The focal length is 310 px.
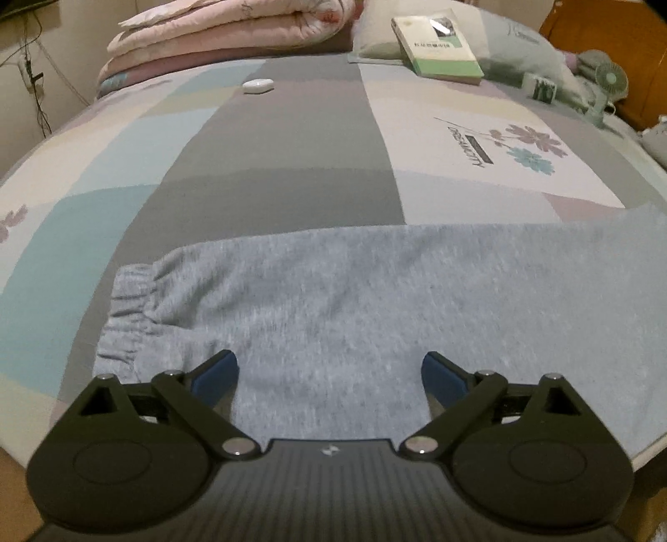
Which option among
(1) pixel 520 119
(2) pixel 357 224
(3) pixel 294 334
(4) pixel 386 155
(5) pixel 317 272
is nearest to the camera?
(3) pixel 294 334

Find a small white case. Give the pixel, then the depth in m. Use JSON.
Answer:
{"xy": [257, 85], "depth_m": 0.444}

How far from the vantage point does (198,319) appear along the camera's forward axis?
0.534 feet

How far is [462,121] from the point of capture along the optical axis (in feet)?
1.254

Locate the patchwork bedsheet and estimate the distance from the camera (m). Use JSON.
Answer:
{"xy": [288, 138], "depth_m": 0.322}

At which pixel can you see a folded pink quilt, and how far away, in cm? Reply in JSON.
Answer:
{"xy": [234, 33], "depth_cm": 66.5}

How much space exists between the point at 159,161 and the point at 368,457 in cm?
37.3

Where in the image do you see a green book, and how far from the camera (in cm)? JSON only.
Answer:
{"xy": [438, 45], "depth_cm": 55.3}

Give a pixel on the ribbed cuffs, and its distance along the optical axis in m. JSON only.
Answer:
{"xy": [124, 316], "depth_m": 0.148}

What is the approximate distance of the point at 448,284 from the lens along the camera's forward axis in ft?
0.600

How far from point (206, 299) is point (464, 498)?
16.1cm

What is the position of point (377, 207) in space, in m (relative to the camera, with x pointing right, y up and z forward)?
(0.037, 0.059, 0.237)

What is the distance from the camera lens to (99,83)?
29.91 inches

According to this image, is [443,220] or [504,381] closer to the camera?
[504,381]

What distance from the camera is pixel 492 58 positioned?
0.563 metres

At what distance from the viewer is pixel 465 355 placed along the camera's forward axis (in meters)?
0.154

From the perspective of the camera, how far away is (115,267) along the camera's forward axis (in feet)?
0.673

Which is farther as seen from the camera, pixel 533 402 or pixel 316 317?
pixel 316 317

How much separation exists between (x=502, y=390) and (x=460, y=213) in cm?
18.6

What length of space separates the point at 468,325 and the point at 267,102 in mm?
428

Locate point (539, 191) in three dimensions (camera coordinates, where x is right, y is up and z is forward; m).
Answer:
(0.228, 0.099, 0.273)

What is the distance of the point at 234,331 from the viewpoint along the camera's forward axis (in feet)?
0.533
